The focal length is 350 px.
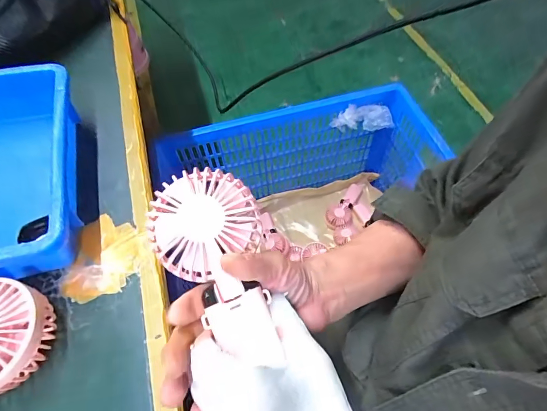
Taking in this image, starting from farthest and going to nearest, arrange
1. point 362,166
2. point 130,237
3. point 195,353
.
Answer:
point 362,166 > point 130,237 > point 195,353

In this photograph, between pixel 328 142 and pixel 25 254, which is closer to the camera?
pixel 25 254

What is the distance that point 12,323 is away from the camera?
27.1 centimetres

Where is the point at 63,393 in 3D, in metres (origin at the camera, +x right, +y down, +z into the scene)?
(-0.169, 0.151, 0.282)

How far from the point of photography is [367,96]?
0.92 meters

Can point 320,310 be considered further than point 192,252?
Yes

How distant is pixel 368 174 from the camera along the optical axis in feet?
3.87

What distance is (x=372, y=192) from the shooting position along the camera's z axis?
119.7cm

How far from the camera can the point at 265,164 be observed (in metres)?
1.03

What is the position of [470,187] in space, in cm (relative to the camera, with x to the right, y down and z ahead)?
(15.4, -1.4, 26.8)

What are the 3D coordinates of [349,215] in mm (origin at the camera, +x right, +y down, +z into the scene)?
(246, 32, 1121)

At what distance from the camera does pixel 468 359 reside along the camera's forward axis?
9.48 inches

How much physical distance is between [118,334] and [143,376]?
44 mm

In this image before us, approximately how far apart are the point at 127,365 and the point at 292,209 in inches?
36.66

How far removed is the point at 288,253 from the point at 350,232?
0.21 meters

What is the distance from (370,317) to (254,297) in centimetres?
17.0

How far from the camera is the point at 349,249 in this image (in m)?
0.34

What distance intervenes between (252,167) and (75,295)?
0.74m

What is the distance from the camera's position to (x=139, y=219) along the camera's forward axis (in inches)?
14.45

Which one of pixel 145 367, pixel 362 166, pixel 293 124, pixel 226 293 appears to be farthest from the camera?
pixel 362 166

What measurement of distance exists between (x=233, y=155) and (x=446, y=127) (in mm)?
1046

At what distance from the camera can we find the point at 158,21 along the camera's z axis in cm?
203.7

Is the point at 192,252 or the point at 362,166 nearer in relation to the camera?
the point at 192,252
